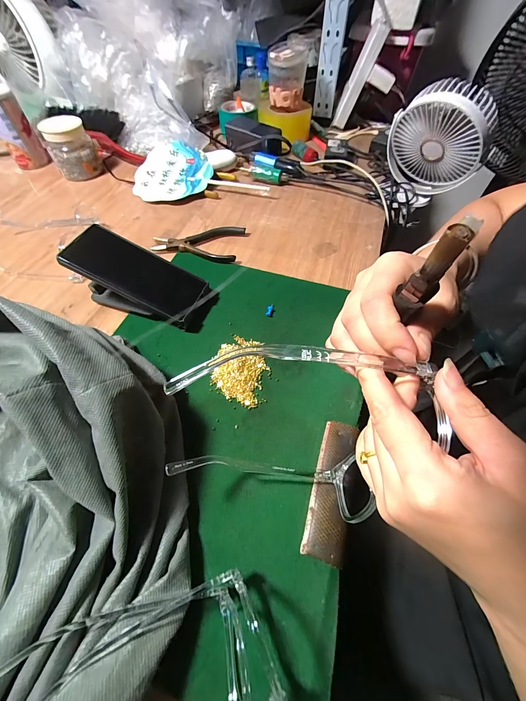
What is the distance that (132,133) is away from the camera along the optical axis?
1.985 ft

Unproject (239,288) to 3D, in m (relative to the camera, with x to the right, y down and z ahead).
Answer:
(-0.034, -0.089, 0.395)

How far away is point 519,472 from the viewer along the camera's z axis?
11.5 centimetres

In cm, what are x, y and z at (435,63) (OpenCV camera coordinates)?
(53.5, -89.3, 85.2)

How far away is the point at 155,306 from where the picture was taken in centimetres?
33.5

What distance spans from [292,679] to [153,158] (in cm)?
75.4

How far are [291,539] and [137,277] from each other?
330 mm

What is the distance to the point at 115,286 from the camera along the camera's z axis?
1.083ft

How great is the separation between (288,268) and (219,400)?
0.758 ft

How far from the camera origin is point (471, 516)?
4.24 inches

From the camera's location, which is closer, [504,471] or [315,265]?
[504,471]

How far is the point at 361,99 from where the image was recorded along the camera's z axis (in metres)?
0.64

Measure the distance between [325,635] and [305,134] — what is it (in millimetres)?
898

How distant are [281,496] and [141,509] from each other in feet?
0.39

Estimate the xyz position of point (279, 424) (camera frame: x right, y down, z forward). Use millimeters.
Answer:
(17, 78, 286)

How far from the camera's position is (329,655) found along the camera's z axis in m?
0.20

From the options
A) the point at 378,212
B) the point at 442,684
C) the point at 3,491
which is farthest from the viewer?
the point at 378,212

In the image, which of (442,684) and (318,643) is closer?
(318,643)

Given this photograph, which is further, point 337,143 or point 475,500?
point 337,143

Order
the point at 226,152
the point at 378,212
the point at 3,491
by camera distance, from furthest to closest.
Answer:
the point at 226,152
the point at 378,212
the point at 3,491

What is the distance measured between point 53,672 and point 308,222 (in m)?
0.56

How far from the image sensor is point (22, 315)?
0.20 metres

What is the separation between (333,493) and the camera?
251mm
